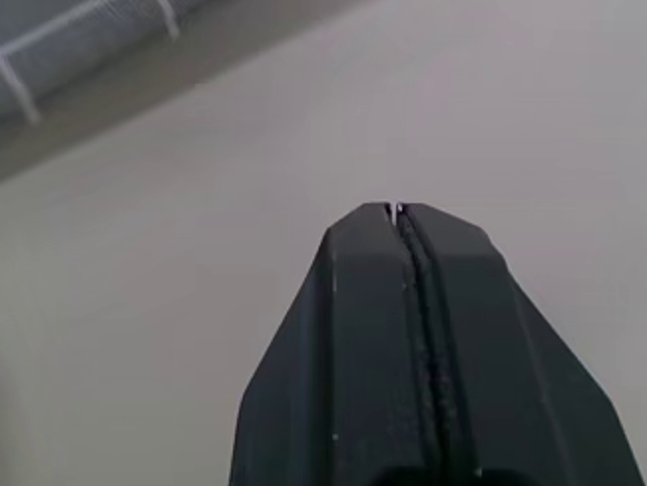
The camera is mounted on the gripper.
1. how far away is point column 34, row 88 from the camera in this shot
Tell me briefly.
Roughly 16.2 centimeters from the viewpoint.
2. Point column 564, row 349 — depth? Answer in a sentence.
I'd estimate 7.1 centimeters.
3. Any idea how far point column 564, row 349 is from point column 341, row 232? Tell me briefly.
About 2.5 centimeters, straight-line.
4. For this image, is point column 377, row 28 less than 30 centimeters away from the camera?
yes
